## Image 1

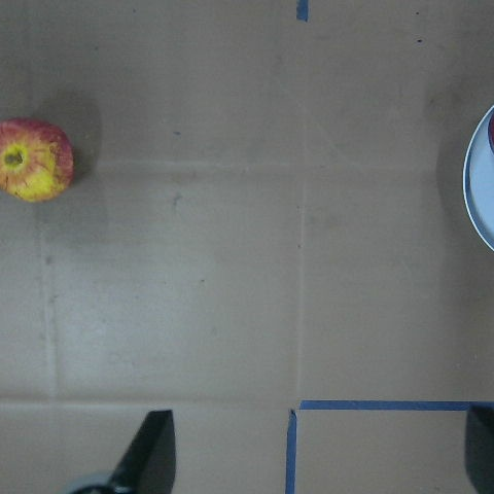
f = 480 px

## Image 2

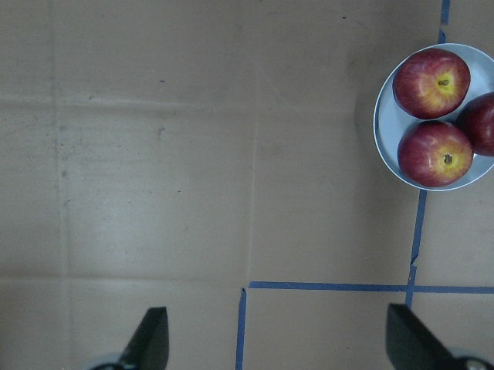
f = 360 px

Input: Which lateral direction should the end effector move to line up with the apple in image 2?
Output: Right
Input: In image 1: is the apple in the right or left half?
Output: Left
